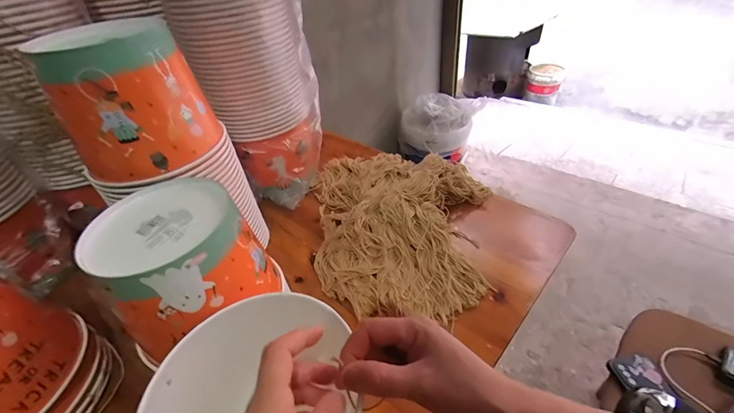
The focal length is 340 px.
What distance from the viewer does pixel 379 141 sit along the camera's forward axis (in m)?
1.570

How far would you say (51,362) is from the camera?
34.5cm

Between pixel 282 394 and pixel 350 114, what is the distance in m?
1.349

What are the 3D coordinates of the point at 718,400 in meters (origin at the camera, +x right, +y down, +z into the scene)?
(0.593, 0.328, 0.570)

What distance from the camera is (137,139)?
1.148ft

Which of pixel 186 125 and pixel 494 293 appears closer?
pixel 186 125

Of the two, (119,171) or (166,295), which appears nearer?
(166,295)

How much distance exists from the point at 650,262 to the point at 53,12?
1.781m

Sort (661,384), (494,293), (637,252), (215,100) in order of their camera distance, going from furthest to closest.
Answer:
(637,252) > (661,384) > (215,100) > (494,293)

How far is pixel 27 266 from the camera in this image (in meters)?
0.498

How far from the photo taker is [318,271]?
495 mm

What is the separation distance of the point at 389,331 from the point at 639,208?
1667mm

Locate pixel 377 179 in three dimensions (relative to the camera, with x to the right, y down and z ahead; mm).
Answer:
(18, -47, 591)

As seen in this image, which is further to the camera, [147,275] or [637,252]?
[637,252]

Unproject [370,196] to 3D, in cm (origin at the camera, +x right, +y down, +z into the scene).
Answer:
(0.5, -1.6, 54.5)

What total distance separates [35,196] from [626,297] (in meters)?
1.532

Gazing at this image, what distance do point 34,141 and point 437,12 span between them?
1.536 meters

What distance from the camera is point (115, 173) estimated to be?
14.33 inches

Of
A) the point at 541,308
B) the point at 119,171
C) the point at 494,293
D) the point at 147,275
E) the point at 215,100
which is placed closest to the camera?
the point at 147,275

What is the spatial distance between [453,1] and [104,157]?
5.060 feet

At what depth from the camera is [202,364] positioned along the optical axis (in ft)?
0.958

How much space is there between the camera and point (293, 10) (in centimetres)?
50.3

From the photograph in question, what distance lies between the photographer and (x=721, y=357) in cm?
61.1
